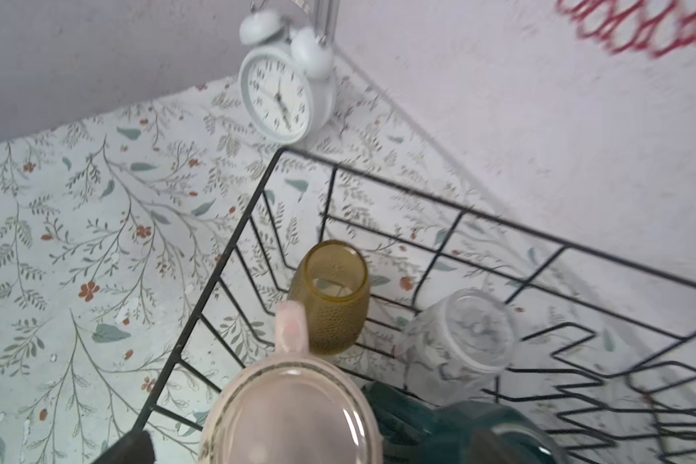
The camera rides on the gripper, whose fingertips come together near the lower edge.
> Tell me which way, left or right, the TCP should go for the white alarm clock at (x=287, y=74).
left
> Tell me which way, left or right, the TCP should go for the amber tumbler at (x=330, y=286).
right
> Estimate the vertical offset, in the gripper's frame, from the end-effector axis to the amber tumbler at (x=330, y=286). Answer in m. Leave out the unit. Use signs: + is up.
-0.031
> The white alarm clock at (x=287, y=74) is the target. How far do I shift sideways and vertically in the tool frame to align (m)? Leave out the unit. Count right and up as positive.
(-0.030, 0.100)
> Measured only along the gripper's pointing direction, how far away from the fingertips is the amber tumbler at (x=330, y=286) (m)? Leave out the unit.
0.141
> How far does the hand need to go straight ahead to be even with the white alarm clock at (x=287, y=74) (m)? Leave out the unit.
0.357
